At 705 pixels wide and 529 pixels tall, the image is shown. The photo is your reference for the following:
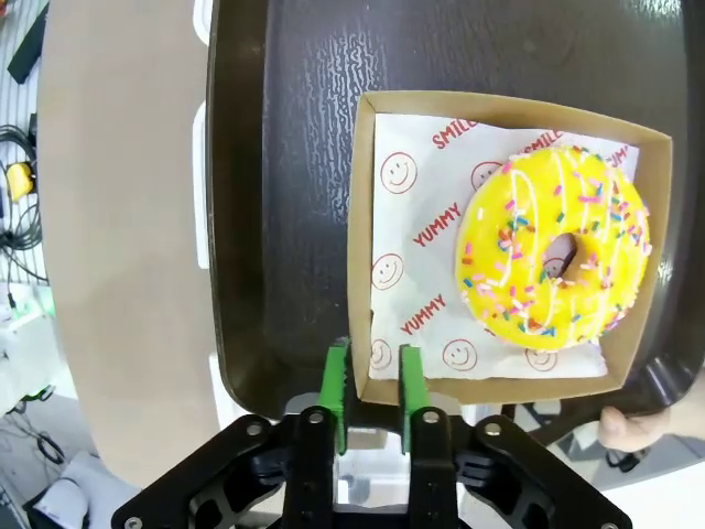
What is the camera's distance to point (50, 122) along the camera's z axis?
0.366 m

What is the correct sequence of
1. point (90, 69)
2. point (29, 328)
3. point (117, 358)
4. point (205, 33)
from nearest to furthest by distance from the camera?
1. point (205, 33)
2. point (90, 69)
3. point (117, 358)
4. point (29, 328)

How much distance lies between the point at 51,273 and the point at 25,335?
227 millimetres

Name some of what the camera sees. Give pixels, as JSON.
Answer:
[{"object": "yellow sprinkled donut", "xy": [554, 258]}, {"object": "cardboard box", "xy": [364, 220]}]

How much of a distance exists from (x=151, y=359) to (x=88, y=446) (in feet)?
6.207

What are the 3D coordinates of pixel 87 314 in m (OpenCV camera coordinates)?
(-0.347, 0.052, 0.439)

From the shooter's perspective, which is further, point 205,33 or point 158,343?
point 158,343

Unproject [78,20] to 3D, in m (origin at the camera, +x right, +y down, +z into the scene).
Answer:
(-0.337, -0.313, 0.329)

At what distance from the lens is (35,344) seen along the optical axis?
53.7cm

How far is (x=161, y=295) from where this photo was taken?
0.427m

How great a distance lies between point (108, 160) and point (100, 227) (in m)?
0.081

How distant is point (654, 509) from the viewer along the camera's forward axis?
59.4 cm

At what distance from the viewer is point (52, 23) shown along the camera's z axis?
0.326 m

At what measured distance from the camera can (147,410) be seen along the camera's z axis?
47.8 centimetres

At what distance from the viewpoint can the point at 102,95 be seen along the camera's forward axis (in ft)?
1.179

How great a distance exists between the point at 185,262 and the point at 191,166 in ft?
0.347

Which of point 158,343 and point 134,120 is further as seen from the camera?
point 158,343

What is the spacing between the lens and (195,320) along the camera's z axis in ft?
1.424
